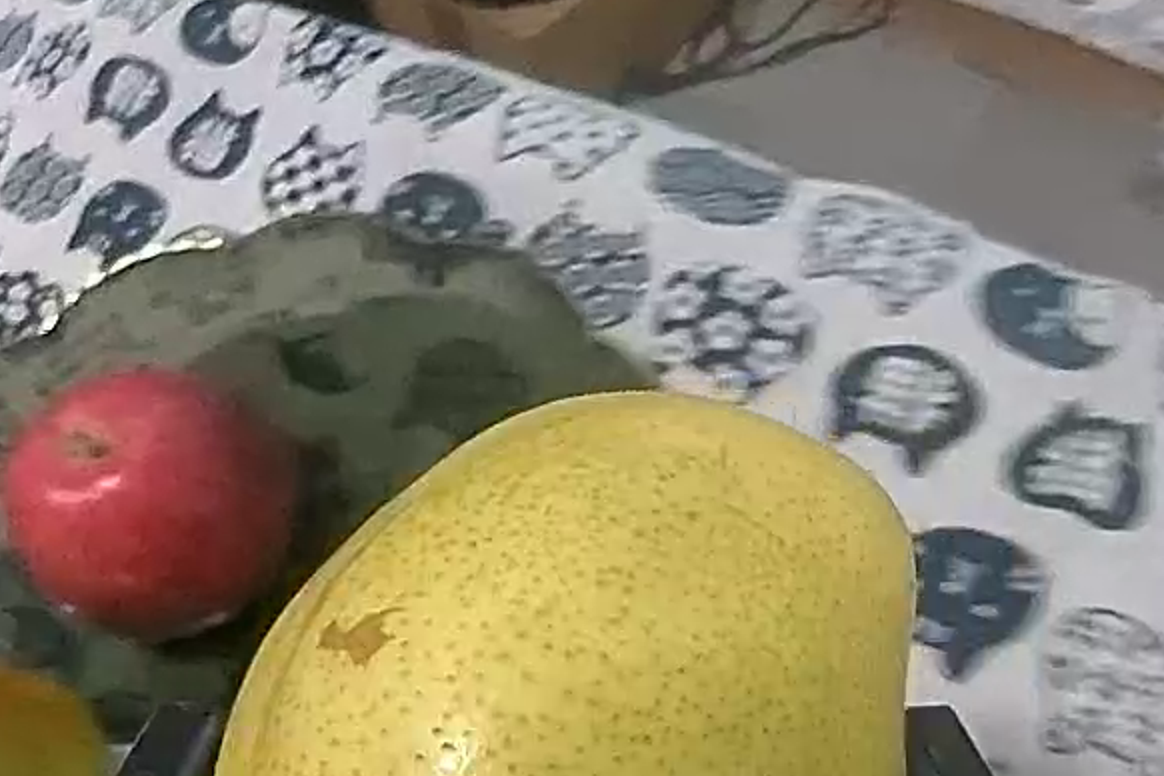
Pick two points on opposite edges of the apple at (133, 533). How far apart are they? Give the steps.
True size: about 6.6 cm
Endpoints: (90, 621), (208, 385)
Size in pixels = sqrt((208 - 90)^2 + (621 - 385)^2) = 264 px
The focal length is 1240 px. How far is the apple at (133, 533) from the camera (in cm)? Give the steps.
Distance from the camera = focal length * true size / size in pixels = 1240 * 6.6 / 264 = 31.0 cm
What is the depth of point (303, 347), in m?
0.360
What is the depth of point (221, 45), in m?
0.425
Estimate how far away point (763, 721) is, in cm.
8.5
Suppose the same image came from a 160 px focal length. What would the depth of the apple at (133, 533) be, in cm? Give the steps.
Distance from the camera = focal length * true size / size in pixels = 160 * 6.6 / 264 = 4.0 cm
